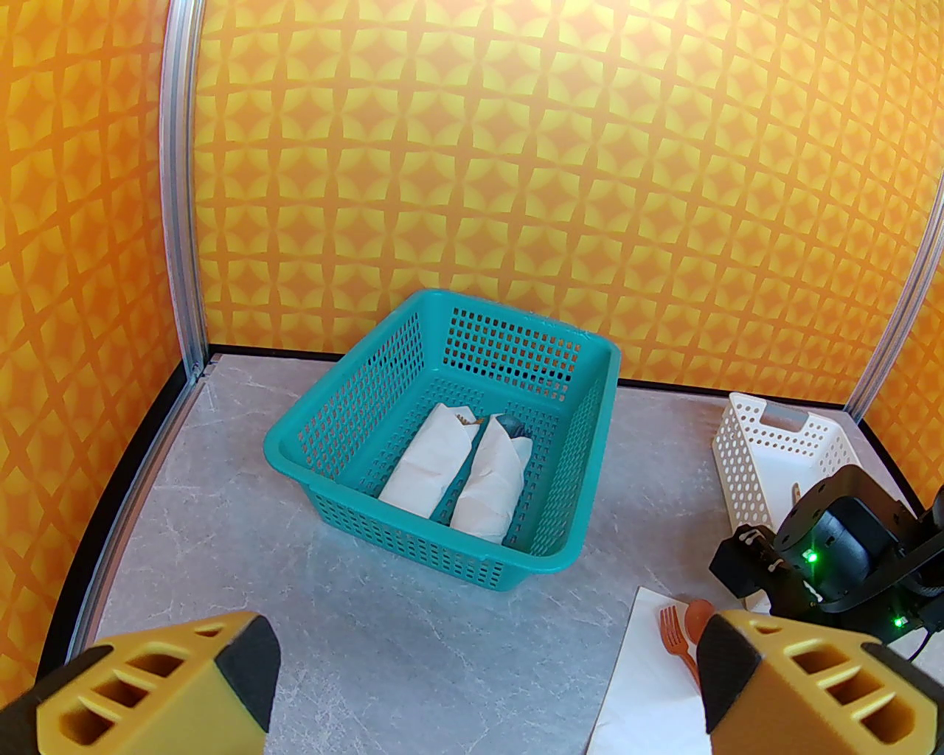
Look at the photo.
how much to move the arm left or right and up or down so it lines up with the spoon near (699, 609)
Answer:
Right: 8.7 inches / down: 10.7 inches
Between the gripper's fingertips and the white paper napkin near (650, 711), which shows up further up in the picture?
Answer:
The gripper's fingertips
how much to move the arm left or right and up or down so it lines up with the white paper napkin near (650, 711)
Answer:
Right: 6.1 inches / down: 11.8 inches
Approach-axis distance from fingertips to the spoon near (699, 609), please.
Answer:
Around 7.4 inches
